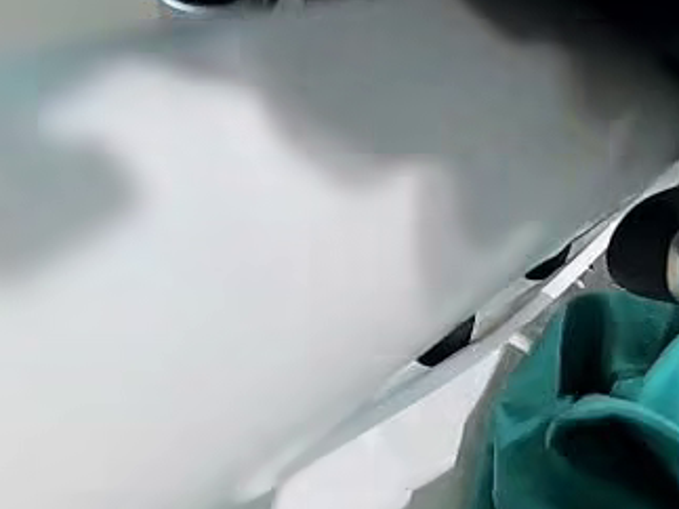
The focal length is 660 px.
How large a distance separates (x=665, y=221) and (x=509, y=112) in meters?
0.04

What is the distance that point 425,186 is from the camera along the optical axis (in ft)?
0.21

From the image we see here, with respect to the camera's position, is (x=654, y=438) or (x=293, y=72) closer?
(x=293, y=72)

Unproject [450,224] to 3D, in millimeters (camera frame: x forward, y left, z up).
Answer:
(66, -11, 3)

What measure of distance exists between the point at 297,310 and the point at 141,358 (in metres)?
0.01

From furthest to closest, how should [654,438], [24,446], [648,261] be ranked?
[654,438] → [648,261] → [24,446]

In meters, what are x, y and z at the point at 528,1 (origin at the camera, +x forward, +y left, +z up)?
(0.070, -0.020, 0.027)

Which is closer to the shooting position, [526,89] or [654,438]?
[526,89]

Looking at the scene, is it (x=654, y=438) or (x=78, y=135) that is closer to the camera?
(x=78, y=135)

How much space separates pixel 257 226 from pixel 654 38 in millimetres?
43

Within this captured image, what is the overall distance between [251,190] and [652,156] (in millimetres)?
49

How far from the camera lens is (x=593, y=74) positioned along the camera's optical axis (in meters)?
0.07

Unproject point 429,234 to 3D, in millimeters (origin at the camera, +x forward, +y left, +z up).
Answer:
(66, -9, 2)

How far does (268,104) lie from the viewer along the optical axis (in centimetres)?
6.0

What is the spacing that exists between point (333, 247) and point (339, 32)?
0.02m

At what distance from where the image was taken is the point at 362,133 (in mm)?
63

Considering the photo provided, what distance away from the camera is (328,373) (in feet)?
0.21

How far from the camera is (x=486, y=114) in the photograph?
0.07 m

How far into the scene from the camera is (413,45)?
6.4 cm

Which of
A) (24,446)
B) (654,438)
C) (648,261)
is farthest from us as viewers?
(654,438)

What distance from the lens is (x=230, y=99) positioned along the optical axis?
5.9 centimetres

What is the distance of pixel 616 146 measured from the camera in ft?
0.24
